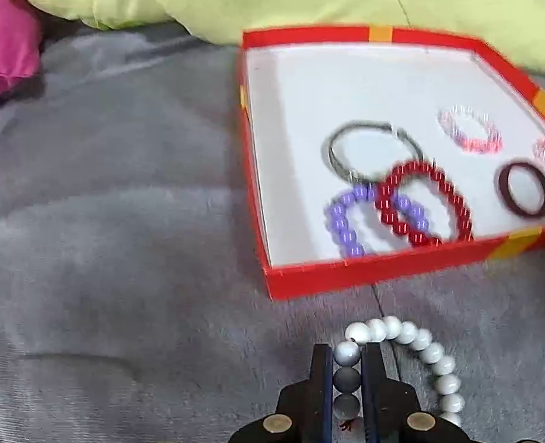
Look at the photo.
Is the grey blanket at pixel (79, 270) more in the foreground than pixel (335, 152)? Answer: Yes
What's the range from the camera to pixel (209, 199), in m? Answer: Pixel (209, 199) sits about 0.220 m away.
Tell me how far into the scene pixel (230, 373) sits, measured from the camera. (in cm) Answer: About 15.1 cm from the camera.
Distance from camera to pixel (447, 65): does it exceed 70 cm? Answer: No
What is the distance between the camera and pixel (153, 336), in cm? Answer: About 16.5 cm from the camera.
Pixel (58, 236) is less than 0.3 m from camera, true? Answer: Yes
